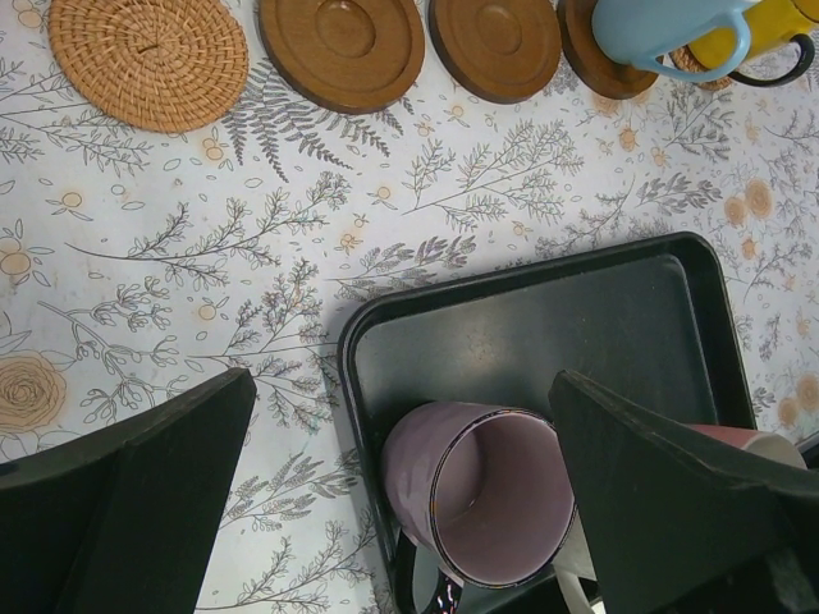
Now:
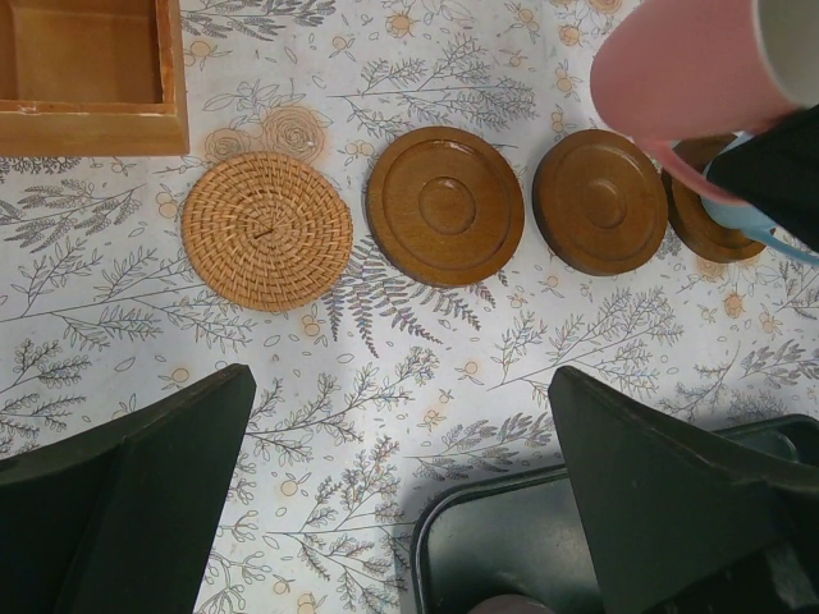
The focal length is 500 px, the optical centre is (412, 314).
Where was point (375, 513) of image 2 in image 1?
[300, 334]
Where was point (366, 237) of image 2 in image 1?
[263, 60]
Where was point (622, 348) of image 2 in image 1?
[528, 177]
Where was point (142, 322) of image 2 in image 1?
[18, 143]
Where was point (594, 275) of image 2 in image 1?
[496, 103]
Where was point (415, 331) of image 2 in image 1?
[323, 157]
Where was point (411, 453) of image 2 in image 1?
[331, 276]
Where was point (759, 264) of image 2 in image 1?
[649, 102]
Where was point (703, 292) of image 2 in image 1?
[600, 126]
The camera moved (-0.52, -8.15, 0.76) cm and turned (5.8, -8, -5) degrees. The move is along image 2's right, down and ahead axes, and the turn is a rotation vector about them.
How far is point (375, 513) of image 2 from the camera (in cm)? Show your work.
Match in image 1: (300, 334)
Lens distortion: small
Corrected for the turn = (300, 334) rotated by (-5.8, 8, 5) degrees = (367, 377)
Disparity in y = 377 − 513 = -136 px
Pixels from centre = 377 − 314 = 63 px
Depth = (focal length × move down − pixels from centre × move ahead) ÷ disparity = (500 × (-8.15) − 63 × 0.76) ÷ (-136) = (-4075 − 47.88) ÷ (-136) = -4122.88 ÷ (-136) = 30.3 cm
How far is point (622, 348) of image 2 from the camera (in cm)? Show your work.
Match in image 1: (528, 177)
Lens distortion: small
Corrected for the turn = (528, 177) rotated by (-5.8, 8, 5) degrees = (611, 239)
Disparity in y = 239 − 348 = -109 px
Pixels from centre = 239 − 314 = -75 px
Depth = (focal length × move down − pixels from centre × move ahead) ÷ disparity = (500 × (-8.15) − (-75) × 0.76) ÷ (-109) = (-4075 − (-57)) ÷ (-109) = -4018 ÷ (-109) = 36.9 cm
